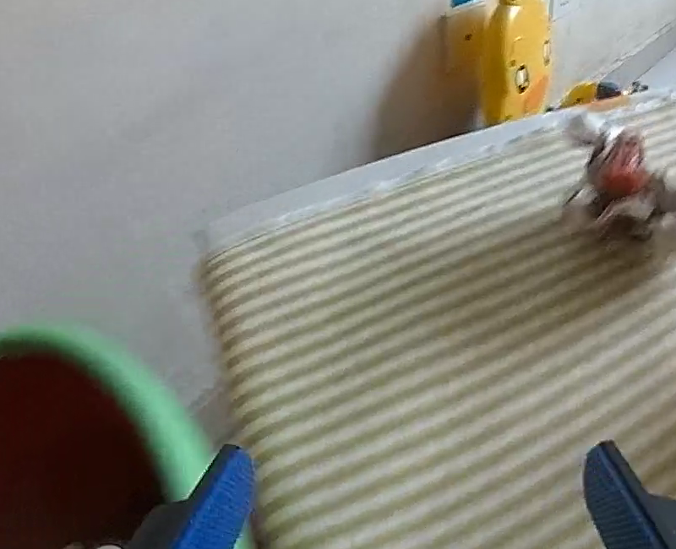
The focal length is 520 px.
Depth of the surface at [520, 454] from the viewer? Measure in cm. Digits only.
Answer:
18.3
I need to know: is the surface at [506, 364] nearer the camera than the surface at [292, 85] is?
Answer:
Yes
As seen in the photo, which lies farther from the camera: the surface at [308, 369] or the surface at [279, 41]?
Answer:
surface at [279, 41]
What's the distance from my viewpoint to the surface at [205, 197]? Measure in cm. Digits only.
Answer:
50.0
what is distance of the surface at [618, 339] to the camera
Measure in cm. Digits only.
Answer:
20.6
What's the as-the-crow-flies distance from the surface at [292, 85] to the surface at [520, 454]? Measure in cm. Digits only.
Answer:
42.3
